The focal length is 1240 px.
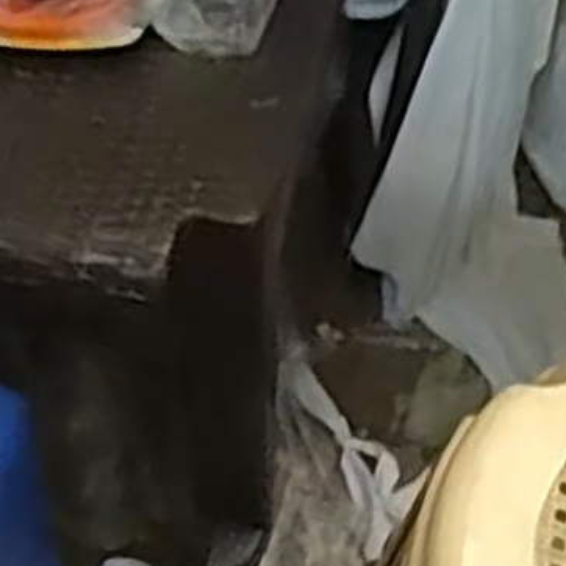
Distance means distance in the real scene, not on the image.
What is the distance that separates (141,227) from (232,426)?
0.672ft

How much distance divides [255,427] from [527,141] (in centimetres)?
54.4

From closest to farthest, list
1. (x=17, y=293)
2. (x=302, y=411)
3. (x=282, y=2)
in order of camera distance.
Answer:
(x=17, y=293)
(x=282, y=2)
(x=302, y=411)

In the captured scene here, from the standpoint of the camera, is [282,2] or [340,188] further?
[340,188]

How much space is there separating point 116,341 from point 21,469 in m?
0.12

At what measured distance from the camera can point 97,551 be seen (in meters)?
1.12

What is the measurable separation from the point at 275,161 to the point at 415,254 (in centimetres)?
37.9

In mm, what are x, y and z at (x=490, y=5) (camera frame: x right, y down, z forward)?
(162, -216, 1003)

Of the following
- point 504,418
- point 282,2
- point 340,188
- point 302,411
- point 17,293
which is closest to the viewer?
point 504,418

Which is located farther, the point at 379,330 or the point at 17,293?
the point at 379,330

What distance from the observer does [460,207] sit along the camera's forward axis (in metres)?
1.18

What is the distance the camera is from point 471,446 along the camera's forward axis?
26.55 inches

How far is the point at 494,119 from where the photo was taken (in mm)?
1129

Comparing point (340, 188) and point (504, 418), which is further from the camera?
point (340, 188)

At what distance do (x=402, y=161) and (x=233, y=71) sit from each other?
24.2 cm

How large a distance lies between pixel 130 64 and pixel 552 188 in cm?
58.1

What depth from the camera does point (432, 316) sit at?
4.276 ft

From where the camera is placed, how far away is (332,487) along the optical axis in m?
1.20

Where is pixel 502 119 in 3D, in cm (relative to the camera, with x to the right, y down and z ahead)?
(19.8, -14.6, 114.6)

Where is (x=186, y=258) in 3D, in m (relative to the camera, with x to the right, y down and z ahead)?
(-0.064, -0.016, 0.835)

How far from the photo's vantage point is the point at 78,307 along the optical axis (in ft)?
2.76

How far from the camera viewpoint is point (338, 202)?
1.45 m

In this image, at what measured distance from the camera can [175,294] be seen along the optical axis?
2.791 feet
